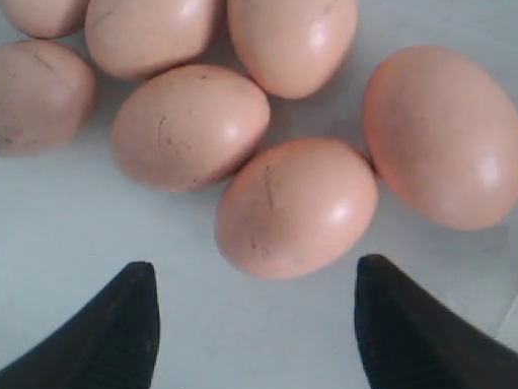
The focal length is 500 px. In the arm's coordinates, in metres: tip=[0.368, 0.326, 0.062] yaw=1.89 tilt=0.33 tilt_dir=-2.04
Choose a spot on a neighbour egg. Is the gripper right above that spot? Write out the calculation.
Neighbour egg: at (296, 208)
Spot straight below the gripper: (276, 254)
Gap right in the image ≈ 0.005 m
Gap up in the image ≈ 0.015 m
Image right, in the arm's axes = (cos(yaw), sin(yaw)) = (cos(1.89), sin(1.89)) = (-0.314, 0.949)
Image up, in the arm's axes = (-sin(yaw), cos(yaw)) = (-0.949, -0.314)
Move = gap right × image right + gap up × image up = 0.005 × (-0.314, 0.949) + 0.015 × (-0.949, -0.314) = (-0.016, 0.000) m
Target = tip + move = (0.368, 0.326) + (-0.016, 0.000) = (0.352, 0.326) m
Distance to move = √((-0.016)² + 0.000²) = 0.016 m
Lined up (within 0.02 m)? 0.016 < 0.02, so yes
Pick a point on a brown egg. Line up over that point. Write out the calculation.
Brown egg: at (23, 99)
Spot straight below the gripper: (276, 254)
Gap right in the image ≈ -0.092 m
Gap up in the image ≈ 0.044 m
Image right, in the arm's axes = (cos(yaw), sin(yaw)) = (cos(1.89), sin(1.89)) = (-0.314, 0.949)
Image up, in the arm's axes = (-sin(yaw), cos(yaw)) = (-0.949, -0.314)
Move = gap right × image right + gap up × image up = -0.092 × (-0.314, 0.949) + 0.044 × (-0.949, -0.314) = (-0.013, -0.101) m
Target = tip + move = (0.368, 0.326) + (-0.013, -0.101) = (0.355, 0.225) m
Distance to move = √((-0.013)² + (-0.101)²) = 0.102 m
Lined up before the move (within 0.02 m)? 0.102 ≥ 0.02, so no
